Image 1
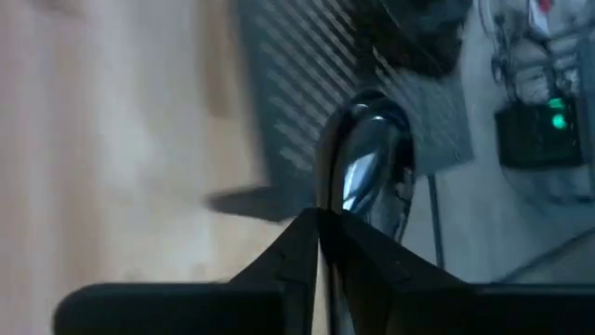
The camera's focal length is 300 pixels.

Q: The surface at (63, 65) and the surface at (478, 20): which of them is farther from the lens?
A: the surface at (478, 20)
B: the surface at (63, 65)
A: A: the surface at (478, 20)
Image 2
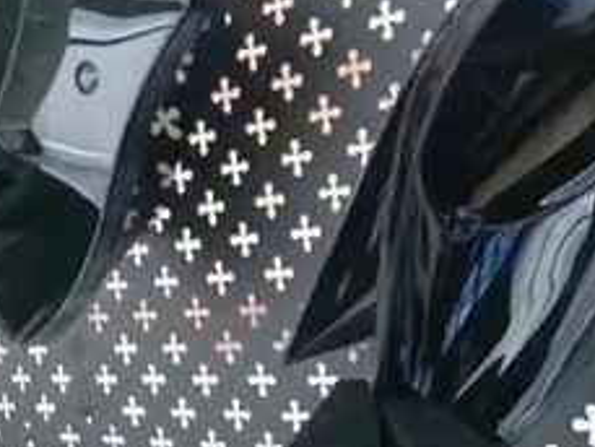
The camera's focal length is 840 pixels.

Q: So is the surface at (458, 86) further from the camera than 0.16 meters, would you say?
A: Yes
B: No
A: B: No
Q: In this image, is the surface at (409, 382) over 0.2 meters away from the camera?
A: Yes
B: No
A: B: No
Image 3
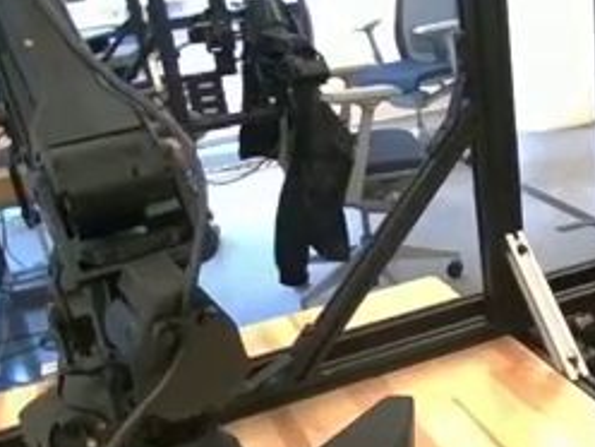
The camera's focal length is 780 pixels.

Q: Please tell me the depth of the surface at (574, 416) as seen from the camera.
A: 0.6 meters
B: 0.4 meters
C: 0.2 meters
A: A: 0.6 meters
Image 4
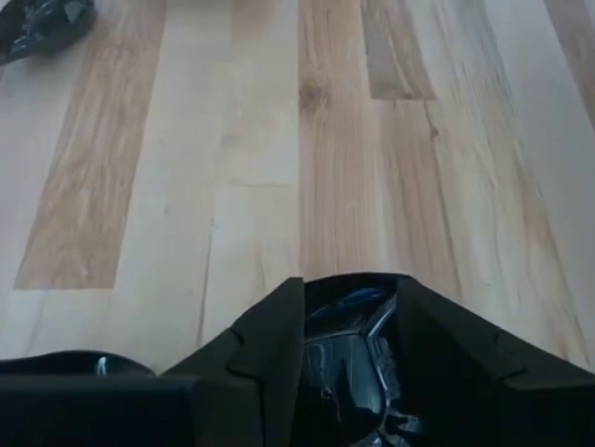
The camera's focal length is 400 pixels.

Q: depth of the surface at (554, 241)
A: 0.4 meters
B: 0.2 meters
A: B: 0.2 meters
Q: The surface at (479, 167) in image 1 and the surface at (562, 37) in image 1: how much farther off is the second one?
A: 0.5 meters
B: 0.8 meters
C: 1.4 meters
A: A: 0.5 meters
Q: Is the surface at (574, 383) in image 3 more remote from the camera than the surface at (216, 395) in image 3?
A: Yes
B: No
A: A: Yes
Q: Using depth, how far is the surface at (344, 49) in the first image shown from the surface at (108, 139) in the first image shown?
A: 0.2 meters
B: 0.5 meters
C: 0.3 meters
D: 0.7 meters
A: A: 0.2 meters
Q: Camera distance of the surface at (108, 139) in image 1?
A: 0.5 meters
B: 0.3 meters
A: B: 0.3 meters
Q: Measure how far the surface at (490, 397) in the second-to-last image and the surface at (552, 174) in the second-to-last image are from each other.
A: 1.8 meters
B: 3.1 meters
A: B: 3.1 meters
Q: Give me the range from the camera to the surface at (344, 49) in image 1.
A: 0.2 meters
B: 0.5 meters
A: A: 0.2 meters
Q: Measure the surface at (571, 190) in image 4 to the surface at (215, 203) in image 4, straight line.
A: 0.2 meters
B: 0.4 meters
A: A: 0.2 meters
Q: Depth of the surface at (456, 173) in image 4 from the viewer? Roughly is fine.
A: 0.2 meters.
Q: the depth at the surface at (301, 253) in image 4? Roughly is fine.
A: 0.2 meters.
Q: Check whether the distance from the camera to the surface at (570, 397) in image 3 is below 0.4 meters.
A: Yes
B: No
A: B: No
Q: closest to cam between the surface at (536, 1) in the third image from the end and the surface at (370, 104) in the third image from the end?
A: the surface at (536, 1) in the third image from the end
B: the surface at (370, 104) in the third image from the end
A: A: the surface at (536, 1) in the third image from the end
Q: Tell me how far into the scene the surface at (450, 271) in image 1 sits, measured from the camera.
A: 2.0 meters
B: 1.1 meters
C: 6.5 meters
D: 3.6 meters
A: A: 2.0 meters
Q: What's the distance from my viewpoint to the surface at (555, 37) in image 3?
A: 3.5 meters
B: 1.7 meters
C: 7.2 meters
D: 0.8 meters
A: A: 3.5 meters
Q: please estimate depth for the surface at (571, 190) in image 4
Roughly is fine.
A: 0.2 meters.
